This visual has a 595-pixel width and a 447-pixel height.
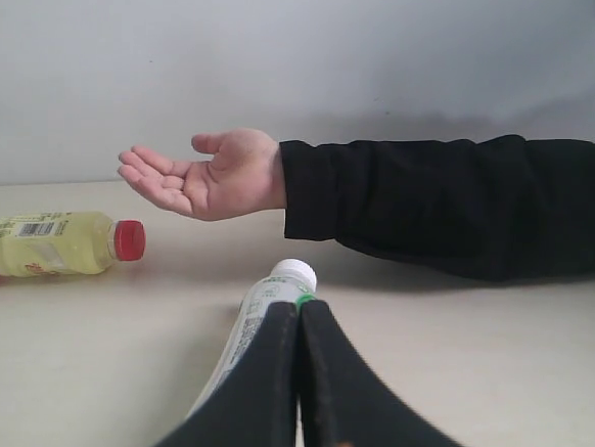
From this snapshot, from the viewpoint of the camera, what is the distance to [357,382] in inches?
3.27

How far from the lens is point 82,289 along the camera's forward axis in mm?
496

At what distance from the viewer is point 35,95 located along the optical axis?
65.6 cm

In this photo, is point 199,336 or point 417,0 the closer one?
point 199,336

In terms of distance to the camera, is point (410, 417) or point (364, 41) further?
point (364, 41)

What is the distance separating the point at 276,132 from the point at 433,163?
1.039 ft

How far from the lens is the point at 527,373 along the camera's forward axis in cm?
37.7

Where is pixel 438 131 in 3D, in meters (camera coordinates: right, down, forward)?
(0.188, -0.123, 0.672)

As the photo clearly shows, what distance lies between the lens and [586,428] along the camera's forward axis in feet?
1.099

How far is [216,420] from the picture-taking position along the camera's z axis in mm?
72

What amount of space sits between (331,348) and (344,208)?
1.015 feet

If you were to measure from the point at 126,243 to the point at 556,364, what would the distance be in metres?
0.383

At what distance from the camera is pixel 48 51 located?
625 mm

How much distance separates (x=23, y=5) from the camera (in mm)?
596

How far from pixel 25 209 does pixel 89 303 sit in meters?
0.257

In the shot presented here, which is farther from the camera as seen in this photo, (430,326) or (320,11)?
(320,11)

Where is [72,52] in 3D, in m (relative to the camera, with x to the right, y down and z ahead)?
(-0.283, -0.214, 0.625)
